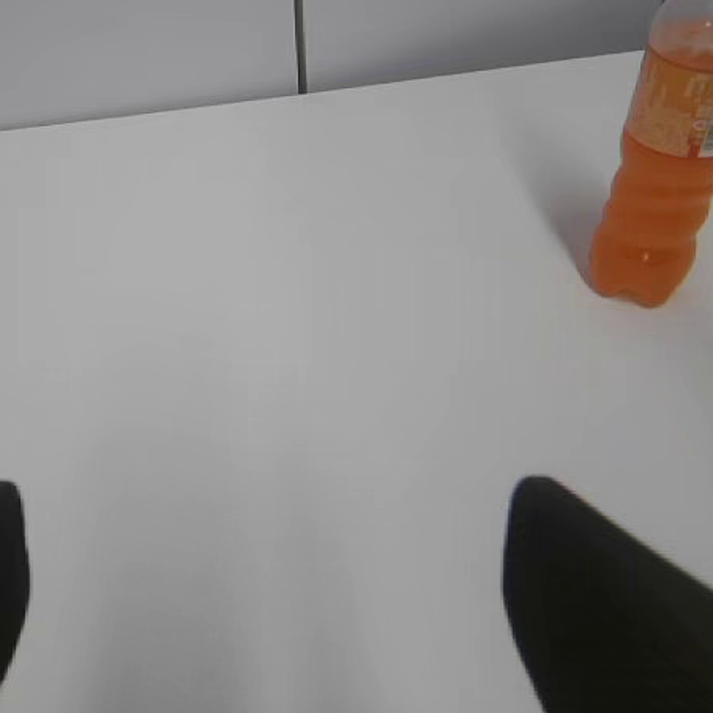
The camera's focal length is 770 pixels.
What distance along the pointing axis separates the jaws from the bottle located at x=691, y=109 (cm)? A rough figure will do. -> 32 cm or so.
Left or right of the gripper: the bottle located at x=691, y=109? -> Pretty sure it's right.
